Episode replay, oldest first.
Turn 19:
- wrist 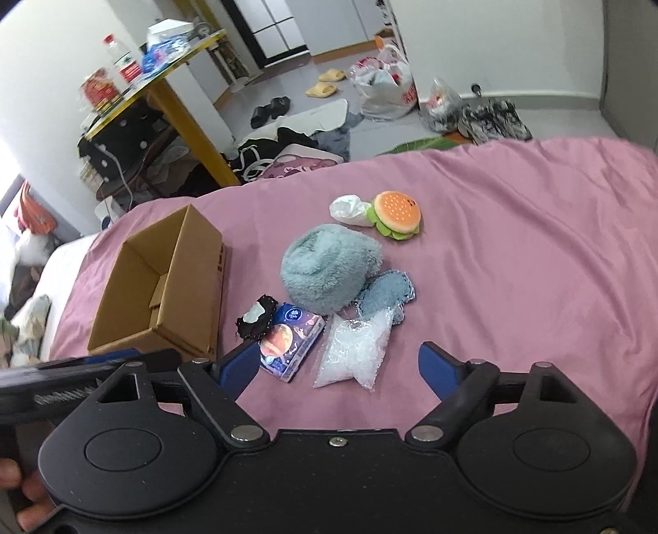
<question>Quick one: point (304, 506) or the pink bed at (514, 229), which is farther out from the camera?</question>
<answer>The pink bed at (514, 229).</answer>
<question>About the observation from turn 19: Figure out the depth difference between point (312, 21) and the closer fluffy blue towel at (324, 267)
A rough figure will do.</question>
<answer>149 cm.</answer>
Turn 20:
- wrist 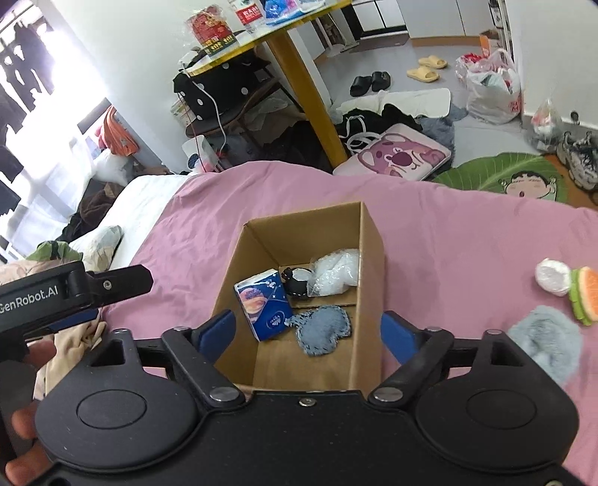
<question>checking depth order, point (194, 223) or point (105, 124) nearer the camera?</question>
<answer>Point (194, 223).</answer>
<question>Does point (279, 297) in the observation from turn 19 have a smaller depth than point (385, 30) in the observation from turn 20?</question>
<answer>Yes.</answer>
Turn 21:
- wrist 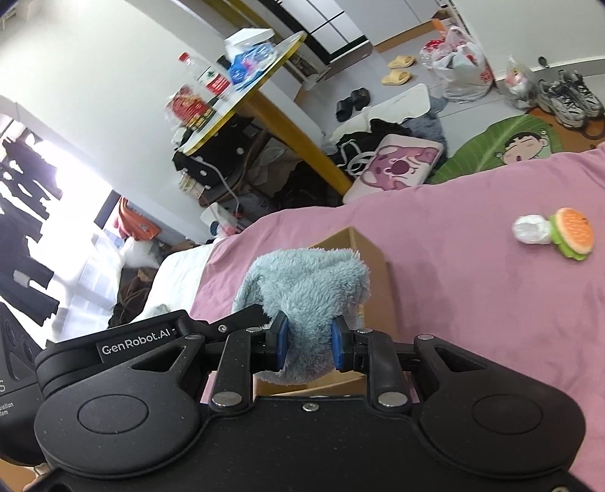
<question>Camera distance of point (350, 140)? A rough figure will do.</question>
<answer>119 cm.</answer>
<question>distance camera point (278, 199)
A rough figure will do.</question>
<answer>140 cm.</answer>
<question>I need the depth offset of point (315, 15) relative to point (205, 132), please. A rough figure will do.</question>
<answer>141 cm.</answer>
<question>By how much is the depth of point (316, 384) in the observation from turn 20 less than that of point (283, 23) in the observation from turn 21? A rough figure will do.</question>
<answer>194 cm.</answer>
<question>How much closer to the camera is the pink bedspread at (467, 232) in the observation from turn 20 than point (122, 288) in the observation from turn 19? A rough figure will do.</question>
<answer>7 cm.</answer>
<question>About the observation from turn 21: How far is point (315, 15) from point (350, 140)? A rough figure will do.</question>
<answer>206 cm.</answer>
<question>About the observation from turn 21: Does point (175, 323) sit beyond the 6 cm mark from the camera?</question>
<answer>Yes.</answer>
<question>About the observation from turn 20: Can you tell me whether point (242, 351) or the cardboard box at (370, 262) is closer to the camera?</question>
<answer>The cardboard box at (370, 262).</answer>
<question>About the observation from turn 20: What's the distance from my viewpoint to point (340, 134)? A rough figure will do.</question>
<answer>112 cm.</answer>
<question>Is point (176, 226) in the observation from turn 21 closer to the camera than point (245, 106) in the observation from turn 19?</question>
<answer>Yes.</answer>
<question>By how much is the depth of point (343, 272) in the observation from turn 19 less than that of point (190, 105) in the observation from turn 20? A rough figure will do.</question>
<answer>89 cm.</answer>
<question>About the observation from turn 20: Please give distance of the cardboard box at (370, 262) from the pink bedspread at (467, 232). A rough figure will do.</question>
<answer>15 cm.</answer>
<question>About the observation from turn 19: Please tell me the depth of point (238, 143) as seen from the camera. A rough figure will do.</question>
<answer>166 cm.</answer>
